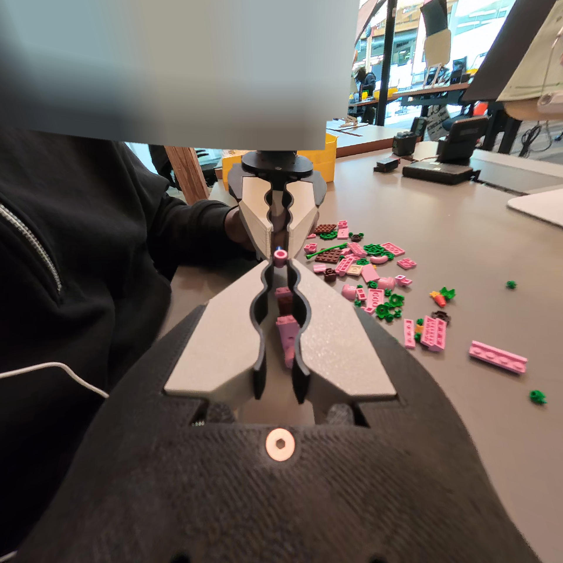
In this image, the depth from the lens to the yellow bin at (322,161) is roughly 58.2 cm.
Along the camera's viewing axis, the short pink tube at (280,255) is 14.4 cm out.
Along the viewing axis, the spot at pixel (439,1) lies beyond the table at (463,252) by 153.6 cm.
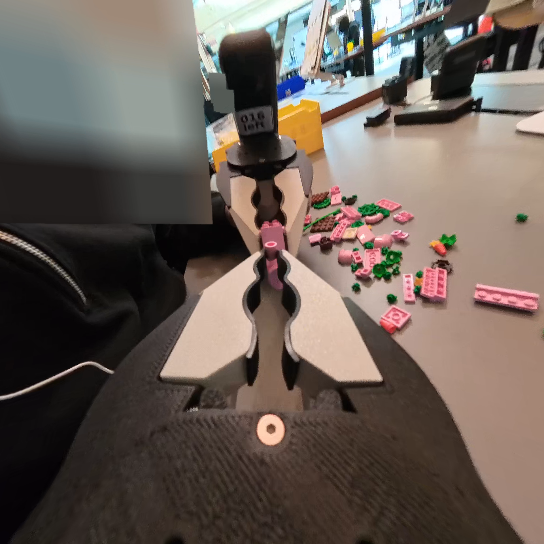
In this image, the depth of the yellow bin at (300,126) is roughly 54.7 cm.
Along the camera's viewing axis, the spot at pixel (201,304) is 9.0 cm out.
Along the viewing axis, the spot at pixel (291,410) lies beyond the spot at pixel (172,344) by 9.5 cm.
